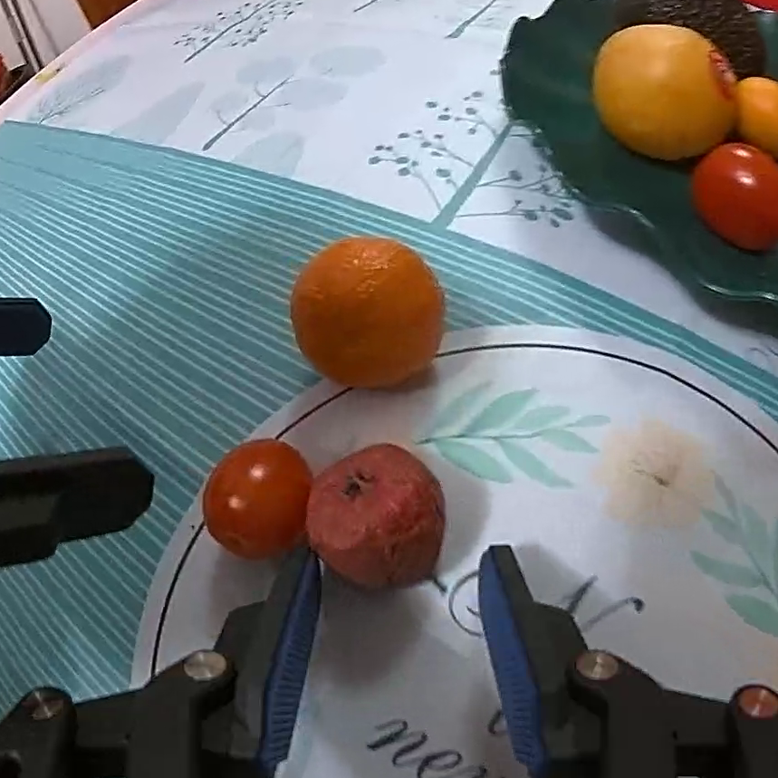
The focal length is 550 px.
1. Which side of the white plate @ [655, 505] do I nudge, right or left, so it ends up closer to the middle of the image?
right
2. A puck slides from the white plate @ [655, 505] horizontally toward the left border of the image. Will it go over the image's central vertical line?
yes
